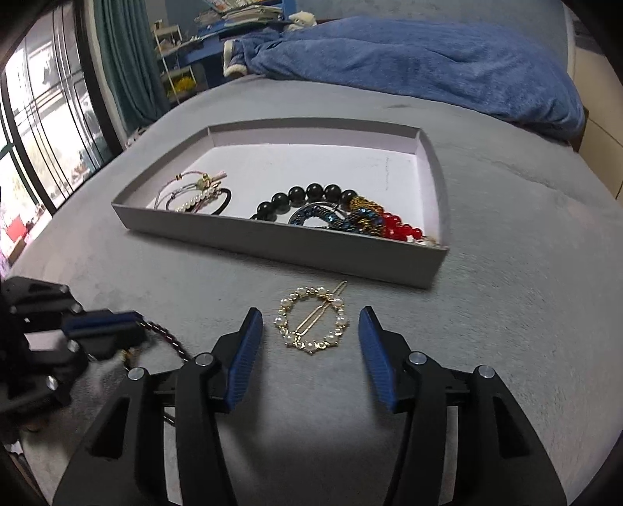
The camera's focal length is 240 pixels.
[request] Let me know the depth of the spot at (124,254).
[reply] I'd estimate 0.182 m.
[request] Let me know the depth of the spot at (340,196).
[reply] I'd estimate 0.185 m.
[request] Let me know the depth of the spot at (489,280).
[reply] I'd estimate 0.130 m.
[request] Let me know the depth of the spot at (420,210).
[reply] I'd estimate 0.179 m.
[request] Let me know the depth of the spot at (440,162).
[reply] I'd estimate 0.239 m.
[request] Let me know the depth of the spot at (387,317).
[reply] I'd estimate 0.125 m.
